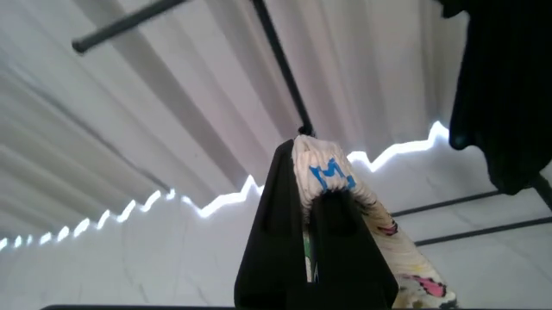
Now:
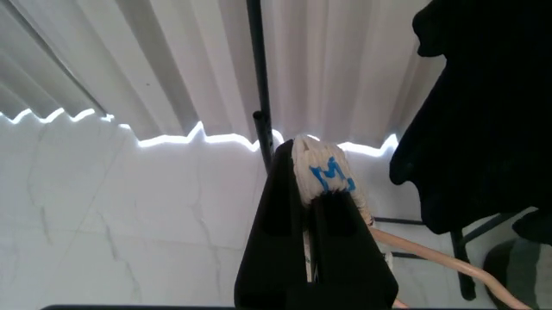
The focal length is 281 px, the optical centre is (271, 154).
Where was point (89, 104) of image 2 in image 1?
[155, 187]
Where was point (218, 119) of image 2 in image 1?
[265, 162]
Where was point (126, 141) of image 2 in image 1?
[190, 212]
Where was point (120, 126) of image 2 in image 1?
[182, 200]
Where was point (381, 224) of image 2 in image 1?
[455, 206]
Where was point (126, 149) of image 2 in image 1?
[193, 219]
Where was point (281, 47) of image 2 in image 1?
[299, 79]
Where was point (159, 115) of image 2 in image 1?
[212, 180]
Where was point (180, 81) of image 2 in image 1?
[223, 140]
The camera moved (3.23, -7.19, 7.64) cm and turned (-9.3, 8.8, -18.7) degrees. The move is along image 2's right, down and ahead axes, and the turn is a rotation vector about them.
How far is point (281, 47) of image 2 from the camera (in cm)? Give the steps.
Same point in image 1: (299, 79)
Lens distortion: small
Corrected for the turn = (299, 79) rotated by (9.3, -8.8, 18.7) degrees = (288, 36)
Shift in y = 36 − 47 = -11 px
Pixels from centre = 36 − 154 = -118 px
Depth = (focal length × move down − pixels from centre × move ahead) / shift = (281 × (-7.19) − (-118) × 7.64) / (-11) = (-2020.39 − (-901.52)) / (-11) = -1118.87 / (-11) = 101.7 cm
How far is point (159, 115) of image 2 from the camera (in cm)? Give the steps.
Same point in image 1: (212, 180)
Lens distortion: small
Corrected for the turn = (212, 180) rotated by (9.3, -8.8, 18.7) degrees = (167, 107)
Shift in x = 167 − 159 = 8 px, too small to triangulate
Estimated depth ≈ 142.3 cm
